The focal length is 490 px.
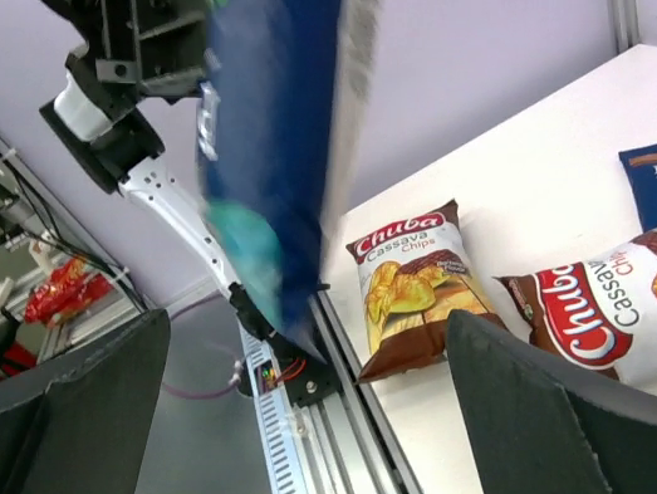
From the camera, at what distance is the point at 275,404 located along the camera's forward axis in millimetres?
630

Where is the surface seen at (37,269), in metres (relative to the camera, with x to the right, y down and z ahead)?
(-0.822, 0.064, 1.349)

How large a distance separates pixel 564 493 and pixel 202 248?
533 millimetres

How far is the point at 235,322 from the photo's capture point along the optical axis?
0.80 metres

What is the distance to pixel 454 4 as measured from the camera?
817mm

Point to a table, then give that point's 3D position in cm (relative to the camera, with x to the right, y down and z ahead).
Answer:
(483,450), at (3.8, 5.0, 12.0)

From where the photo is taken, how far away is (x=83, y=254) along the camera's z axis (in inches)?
32.87

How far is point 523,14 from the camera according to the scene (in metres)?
0.86

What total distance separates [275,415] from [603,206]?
1.629 ft

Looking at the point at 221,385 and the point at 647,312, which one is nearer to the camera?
the point at 647,312

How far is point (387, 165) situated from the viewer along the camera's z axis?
3.064ft

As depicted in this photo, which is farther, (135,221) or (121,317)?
(121,317)

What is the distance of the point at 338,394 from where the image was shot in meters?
0.60

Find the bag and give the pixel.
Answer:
(275, 135)

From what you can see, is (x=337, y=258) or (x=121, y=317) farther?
(x=121, y=317)

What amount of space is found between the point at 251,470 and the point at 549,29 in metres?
0.87

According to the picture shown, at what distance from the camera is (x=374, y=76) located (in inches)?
33.13

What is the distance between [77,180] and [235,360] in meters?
0.39

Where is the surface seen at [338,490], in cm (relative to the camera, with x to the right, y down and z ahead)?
(1.0, 25.3, 50.4)
